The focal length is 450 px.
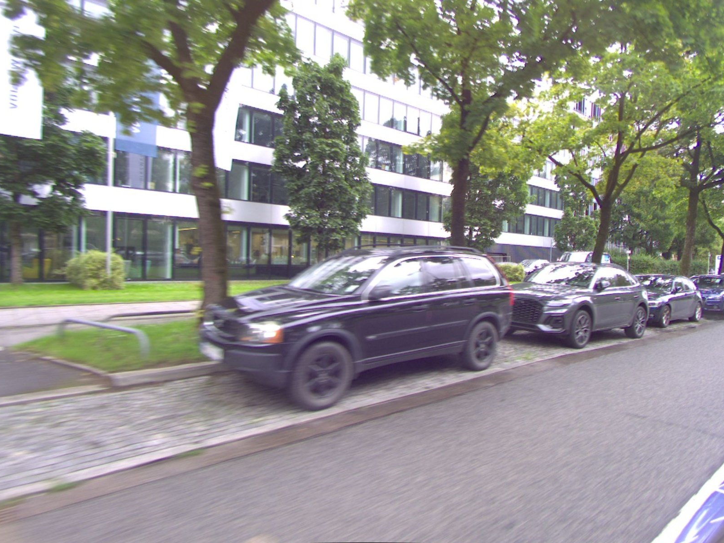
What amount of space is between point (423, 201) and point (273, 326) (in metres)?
34.8

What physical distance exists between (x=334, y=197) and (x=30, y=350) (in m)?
20.1

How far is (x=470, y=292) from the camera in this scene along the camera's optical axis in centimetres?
637

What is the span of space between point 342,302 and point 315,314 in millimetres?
423

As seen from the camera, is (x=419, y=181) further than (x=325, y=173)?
Yes

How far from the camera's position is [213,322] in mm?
5160

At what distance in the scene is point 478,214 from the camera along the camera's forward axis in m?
31.4

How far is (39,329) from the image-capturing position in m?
7.59

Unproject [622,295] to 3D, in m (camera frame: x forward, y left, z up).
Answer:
(9.57, -5.60, -0.50)

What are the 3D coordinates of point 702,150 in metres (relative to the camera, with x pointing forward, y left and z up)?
(21.73, -16.73, 5.71)

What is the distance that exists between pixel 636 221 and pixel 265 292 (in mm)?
54796

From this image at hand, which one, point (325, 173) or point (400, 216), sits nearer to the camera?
point (325, 173)

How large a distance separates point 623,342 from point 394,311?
253 inches

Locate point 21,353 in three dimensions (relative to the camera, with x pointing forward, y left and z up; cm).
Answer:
(627, 469, -108)

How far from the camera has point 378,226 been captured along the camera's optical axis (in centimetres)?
3266

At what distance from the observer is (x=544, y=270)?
1040cm

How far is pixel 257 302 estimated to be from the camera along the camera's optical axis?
4969 mm

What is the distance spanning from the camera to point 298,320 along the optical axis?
4522mm

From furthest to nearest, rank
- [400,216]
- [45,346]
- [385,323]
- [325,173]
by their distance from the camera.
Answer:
[400,216] > [325,173] > [45,346] > [385,323]

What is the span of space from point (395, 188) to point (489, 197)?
6934mm

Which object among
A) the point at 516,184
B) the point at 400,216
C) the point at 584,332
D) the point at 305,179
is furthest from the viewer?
the point at 400,216

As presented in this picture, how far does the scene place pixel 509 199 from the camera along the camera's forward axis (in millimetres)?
33242

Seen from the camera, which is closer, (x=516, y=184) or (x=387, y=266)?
(x=387, y=266)
